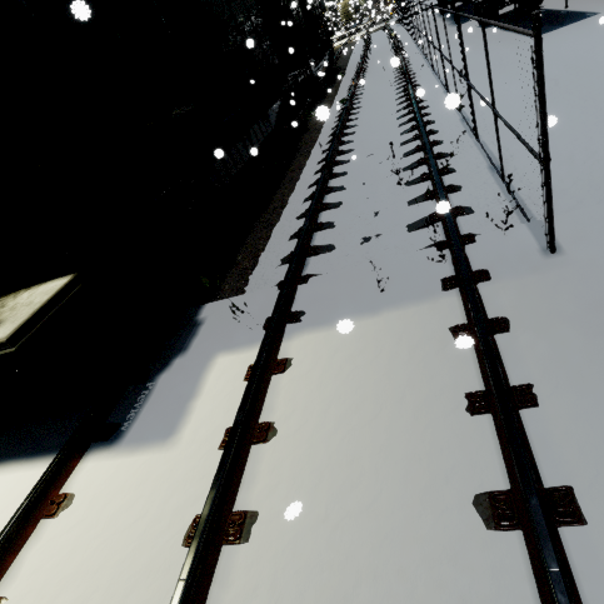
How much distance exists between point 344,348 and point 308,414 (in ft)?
2.56

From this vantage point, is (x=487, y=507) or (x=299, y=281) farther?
(x=299, y=281)

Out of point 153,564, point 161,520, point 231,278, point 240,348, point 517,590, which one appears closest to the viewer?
point 517,590

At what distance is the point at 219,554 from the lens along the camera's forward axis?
2.81 metres

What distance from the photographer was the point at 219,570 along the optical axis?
273 cm

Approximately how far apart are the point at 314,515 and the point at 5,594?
8.22 feet

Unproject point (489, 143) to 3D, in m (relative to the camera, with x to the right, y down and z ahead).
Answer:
(3.31, -2.80, 6.67)

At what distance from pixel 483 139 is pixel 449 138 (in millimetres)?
693

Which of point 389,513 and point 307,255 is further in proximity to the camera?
point 307,255

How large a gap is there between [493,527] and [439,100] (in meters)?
10.3

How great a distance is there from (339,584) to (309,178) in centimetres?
794

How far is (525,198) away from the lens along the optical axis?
4882 mm

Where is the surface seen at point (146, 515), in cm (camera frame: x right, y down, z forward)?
(-120, 167, 334)

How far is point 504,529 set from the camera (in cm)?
220

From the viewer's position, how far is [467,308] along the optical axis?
3.60 m

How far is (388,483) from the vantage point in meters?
2.69

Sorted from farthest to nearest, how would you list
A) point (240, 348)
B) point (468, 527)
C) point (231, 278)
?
point (231, 278), point (240, 348), point (468, 527)

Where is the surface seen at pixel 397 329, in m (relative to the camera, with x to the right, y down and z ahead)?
(0.93, 0.26, 3.80)

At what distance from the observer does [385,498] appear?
2.62 meters

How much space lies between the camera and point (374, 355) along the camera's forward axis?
12.0 feet

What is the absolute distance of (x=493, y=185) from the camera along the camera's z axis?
17.7ft

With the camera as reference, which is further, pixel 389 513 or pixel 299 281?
pixel 299 281

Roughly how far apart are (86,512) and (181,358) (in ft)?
5.77
